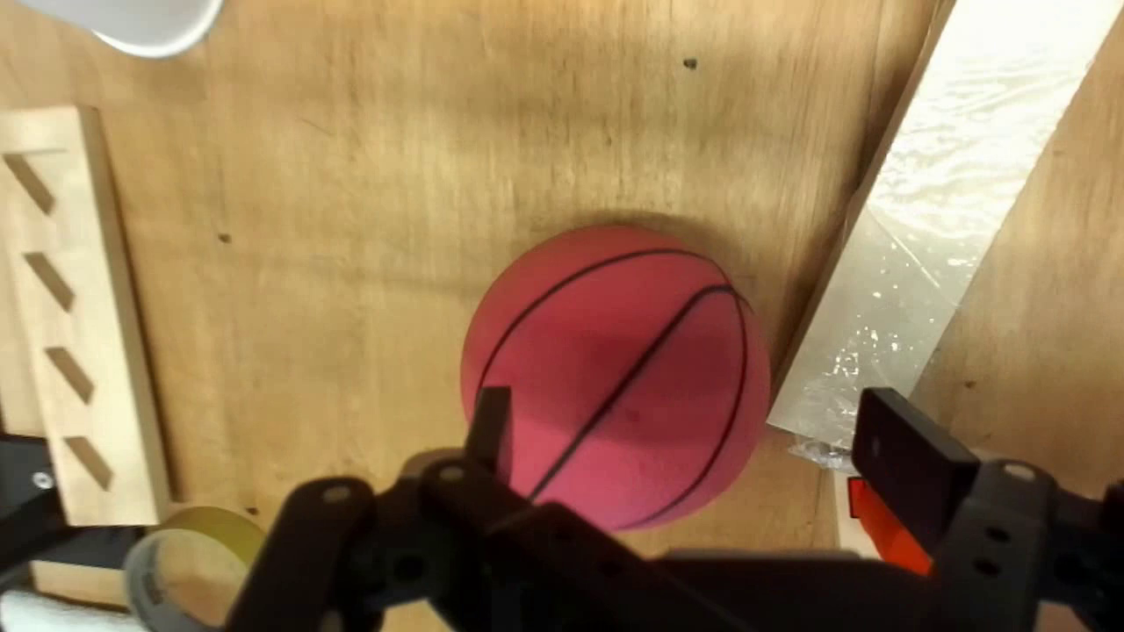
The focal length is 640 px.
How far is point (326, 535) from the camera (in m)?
0.097
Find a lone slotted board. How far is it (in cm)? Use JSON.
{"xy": [92, 290], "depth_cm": 32.5}
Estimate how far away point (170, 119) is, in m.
0.318
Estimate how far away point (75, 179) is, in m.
0.316
